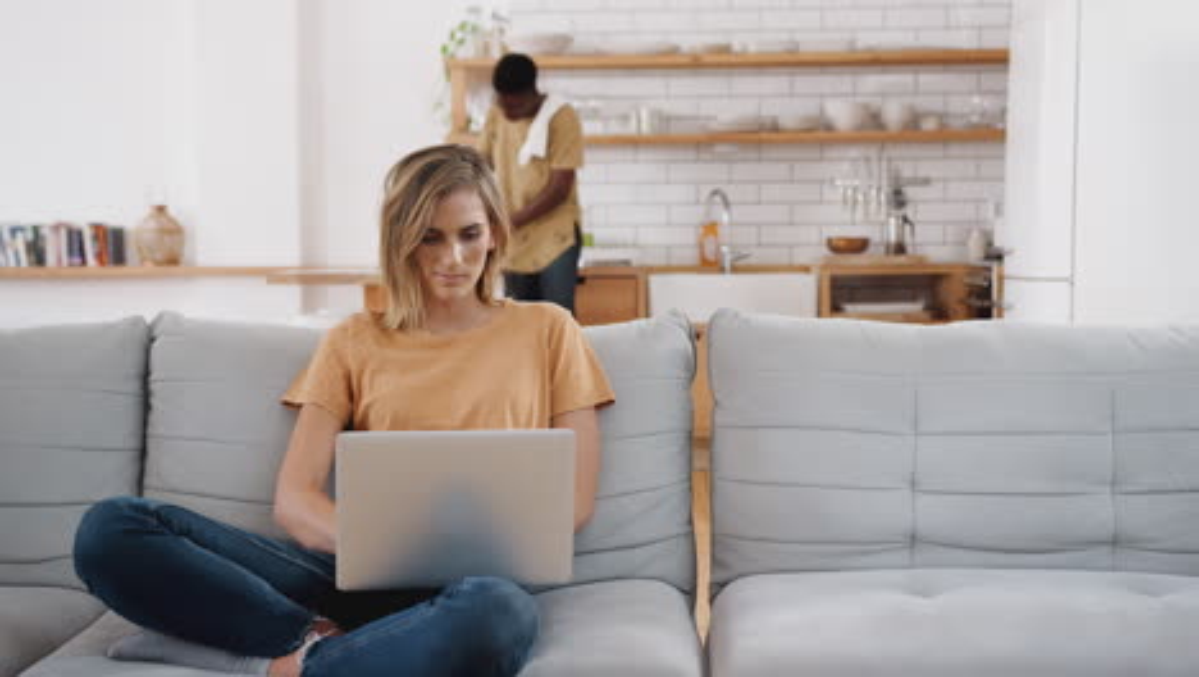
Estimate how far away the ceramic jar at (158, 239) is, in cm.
614.8
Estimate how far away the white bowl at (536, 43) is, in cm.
607.4
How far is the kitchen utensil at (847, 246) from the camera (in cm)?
602.3
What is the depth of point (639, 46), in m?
6.188
